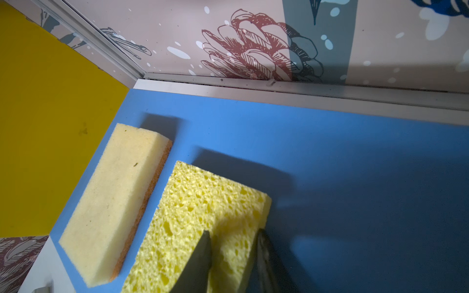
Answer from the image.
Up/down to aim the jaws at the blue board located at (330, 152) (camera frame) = up
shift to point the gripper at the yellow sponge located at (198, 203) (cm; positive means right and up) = (-2.1, +1.0)
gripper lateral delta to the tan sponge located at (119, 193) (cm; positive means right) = -9.5
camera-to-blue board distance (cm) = 9.8
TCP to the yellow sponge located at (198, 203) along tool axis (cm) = 1.6
